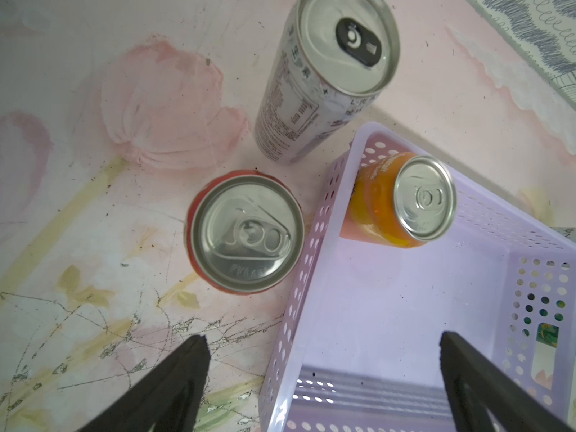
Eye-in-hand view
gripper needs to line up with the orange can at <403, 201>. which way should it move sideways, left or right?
right
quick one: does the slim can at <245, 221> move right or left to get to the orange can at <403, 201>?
right
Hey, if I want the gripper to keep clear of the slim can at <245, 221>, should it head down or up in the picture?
down
